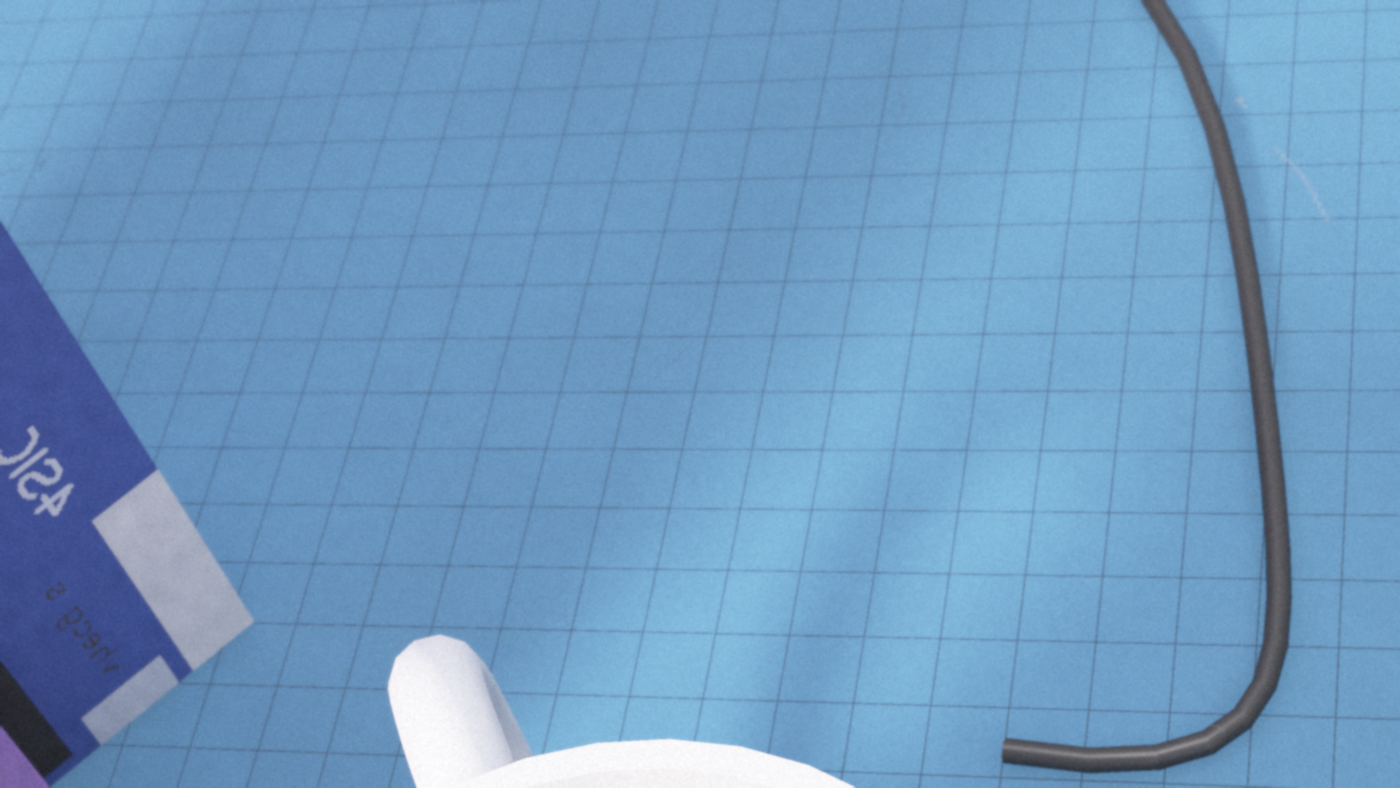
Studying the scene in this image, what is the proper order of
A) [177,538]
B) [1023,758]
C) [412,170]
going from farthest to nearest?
[412,170]
[177,538]
[1023,758]

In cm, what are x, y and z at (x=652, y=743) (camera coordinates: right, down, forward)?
(-0.4, 3.2, 25.9)

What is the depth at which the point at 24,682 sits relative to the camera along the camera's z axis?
35.4 cm

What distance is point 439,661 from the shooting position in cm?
28.4

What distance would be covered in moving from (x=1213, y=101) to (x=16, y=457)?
170mm

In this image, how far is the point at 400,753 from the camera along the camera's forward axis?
0.359 m

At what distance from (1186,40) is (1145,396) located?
0.062 meters

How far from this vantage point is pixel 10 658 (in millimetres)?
351

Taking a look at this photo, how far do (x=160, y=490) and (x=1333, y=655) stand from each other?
0.146m

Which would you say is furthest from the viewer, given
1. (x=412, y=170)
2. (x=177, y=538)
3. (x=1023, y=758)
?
(x=412, y=170)

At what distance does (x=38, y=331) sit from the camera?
32.6cm

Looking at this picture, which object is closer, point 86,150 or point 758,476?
point 758,476

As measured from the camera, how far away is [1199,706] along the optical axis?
13.27 inches

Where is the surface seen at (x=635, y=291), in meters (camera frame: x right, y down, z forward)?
(-0.009, -0.015, 0.399)

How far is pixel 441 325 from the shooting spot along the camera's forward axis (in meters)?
0.403

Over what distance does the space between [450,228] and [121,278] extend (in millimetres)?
52

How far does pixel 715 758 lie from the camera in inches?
10.10

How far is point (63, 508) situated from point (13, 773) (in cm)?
4.9

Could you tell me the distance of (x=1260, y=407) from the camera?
358mm

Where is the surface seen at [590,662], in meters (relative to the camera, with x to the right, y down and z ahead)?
(-0.014, 0.034, 0.361)

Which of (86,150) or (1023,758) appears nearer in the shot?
(1023,758)

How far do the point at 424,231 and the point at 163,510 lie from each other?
0.077 metres

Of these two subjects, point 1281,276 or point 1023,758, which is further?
point 1281,276
